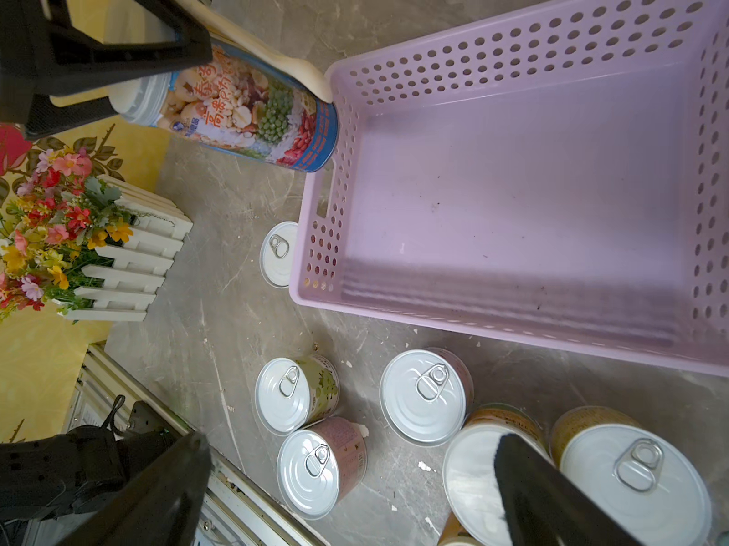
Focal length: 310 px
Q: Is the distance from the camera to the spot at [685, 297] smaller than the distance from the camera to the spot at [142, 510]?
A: no
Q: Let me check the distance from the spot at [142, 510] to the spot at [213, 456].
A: about 17.4 in
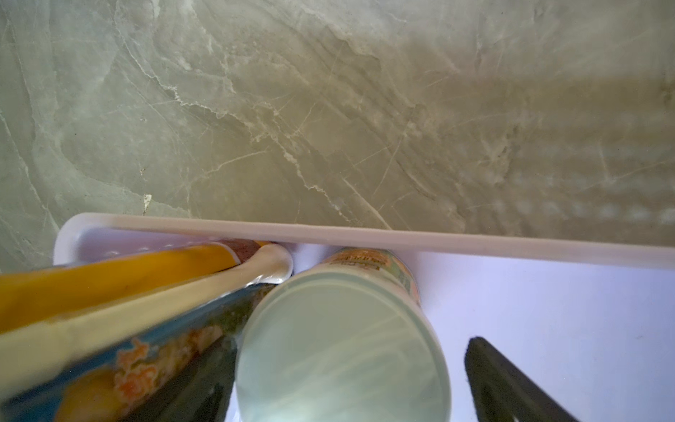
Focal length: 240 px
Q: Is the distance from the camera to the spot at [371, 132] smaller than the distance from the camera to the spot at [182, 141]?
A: yes
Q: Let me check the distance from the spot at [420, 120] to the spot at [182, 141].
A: about 7.2 in
